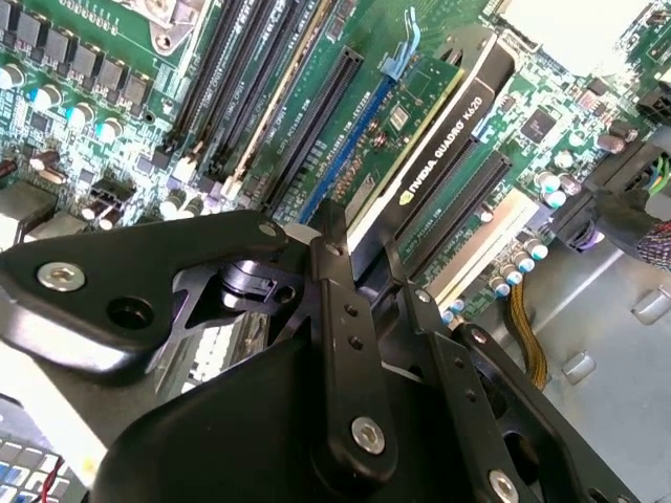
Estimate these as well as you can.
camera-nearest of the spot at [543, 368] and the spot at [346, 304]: The spot at [346, 304]
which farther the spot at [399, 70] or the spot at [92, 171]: The spot at [92, 171]
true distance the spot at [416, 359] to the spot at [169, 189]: 0.147m
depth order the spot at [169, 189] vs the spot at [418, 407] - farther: The spot at [169, 189]
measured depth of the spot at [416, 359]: 0.099m
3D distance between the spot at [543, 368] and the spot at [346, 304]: 0.135m
